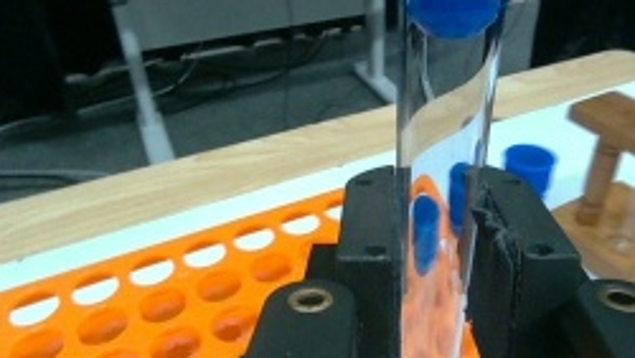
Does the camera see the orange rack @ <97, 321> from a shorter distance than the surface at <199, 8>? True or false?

True

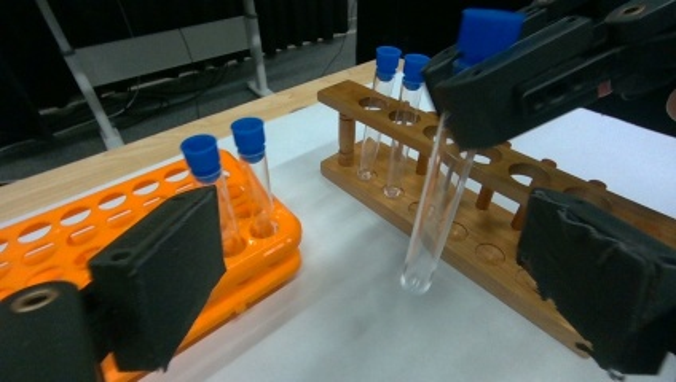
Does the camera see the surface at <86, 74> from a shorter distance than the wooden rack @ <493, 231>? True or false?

False

